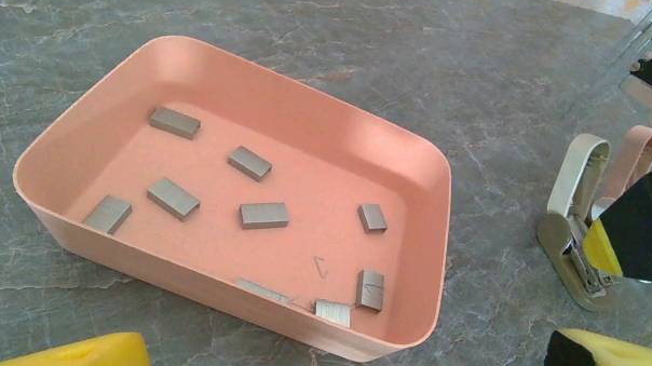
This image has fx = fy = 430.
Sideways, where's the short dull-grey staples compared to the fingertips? 1.7in left
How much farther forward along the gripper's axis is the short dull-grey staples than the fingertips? roughly 5.1in
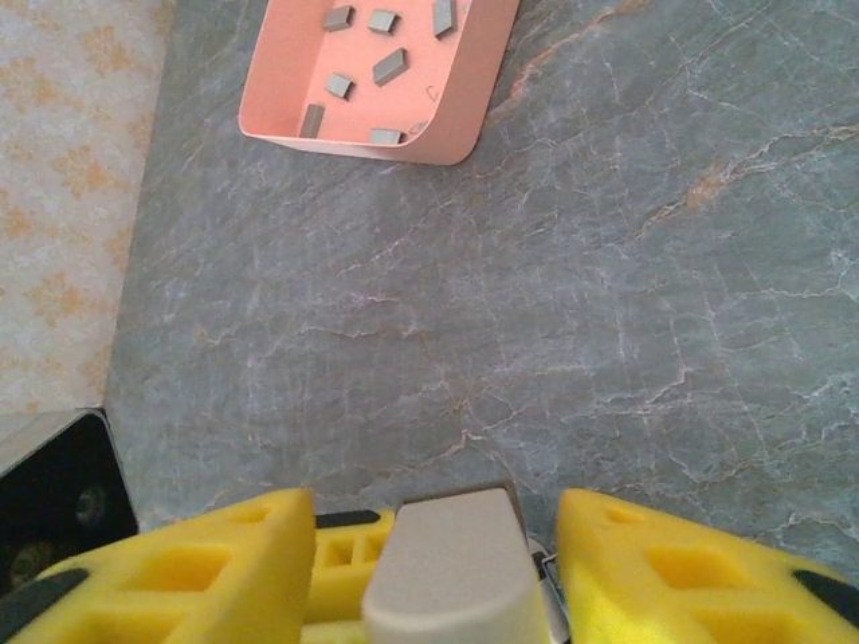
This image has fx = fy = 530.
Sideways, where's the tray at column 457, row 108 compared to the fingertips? 0.4in right
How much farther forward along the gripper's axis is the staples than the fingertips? roughly 11.3in
